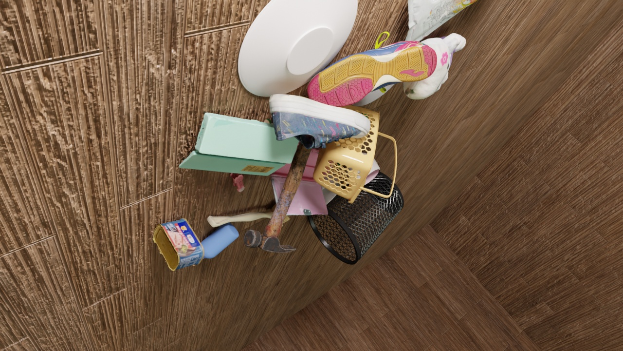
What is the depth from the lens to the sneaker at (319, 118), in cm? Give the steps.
Edge pixels: (269, 107), (368, 133)
Actual size across the line of sight ≈ 18.2 cm
Size in pixels = √((368 - 269)² + (133 - 107)²) = 102 px
Focal length ≈ 450 px
Depth = focal length · actual size / size in pixels = 450 · 18.2 / 102 = 80.3 cm
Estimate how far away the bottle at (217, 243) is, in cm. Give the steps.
Edge pixels: (203, 257), (236, 229)
Actual size across the line of sight ≈ 10.3 cm
Size in pixels = √((236 - 203)² + (257 - 229)²) = 43 px
Depth = focal length · actual size / size in pixels = 450 · 10.3 / 43 = 107.8 cm
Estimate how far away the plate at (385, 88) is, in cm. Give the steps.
Edge pixels: (378, 37), (356, 105)
Actual size across the line of sight ≈ 15.3 cm
Size in pixels = √((378 - 356)² + (105 - 37)²) = 71 px
Depth = focal length · actual size / size in pixels = 450 · 15.3 / 71 = 97.0 cm
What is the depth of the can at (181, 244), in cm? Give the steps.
Edge pixels: (166, 222), (190, 265)
Actual size across the line of sight ≈ 9.8 cm
Size in pixels = √((190 - 166)² + (265 - 222)²) = 49 px
Depth = focal length · actual size / size in pixels = 450 · 9.8 / 49 = 90.0 cm
